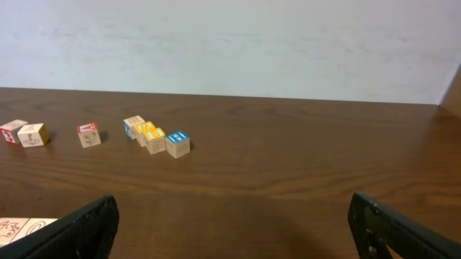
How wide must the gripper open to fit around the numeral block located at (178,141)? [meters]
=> Probably around 0.041 m.
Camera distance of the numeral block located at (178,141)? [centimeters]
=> Somewhere near 37.4 cm.
